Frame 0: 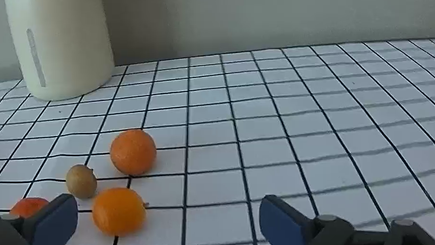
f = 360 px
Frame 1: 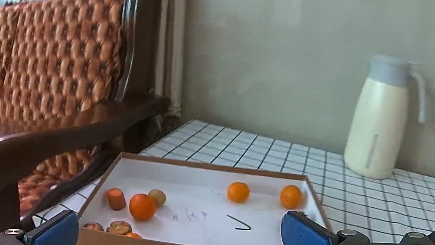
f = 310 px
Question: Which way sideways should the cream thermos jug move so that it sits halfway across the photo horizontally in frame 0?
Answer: right

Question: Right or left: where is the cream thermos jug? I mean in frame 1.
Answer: right

